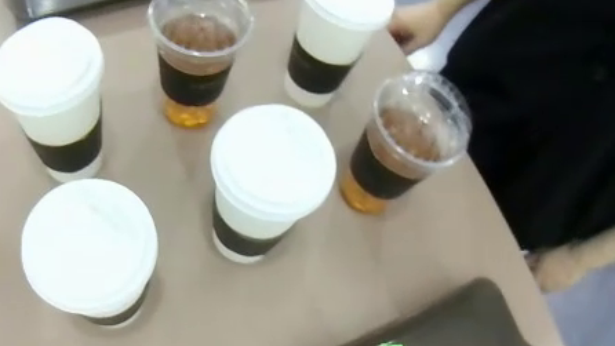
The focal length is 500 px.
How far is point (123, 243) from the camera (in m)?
0.309
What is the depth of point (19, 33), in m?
0.362
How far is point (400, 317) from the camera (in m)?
0.490
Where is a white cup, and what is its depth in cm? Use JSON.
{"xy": [272, 157], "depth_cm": 34.8}
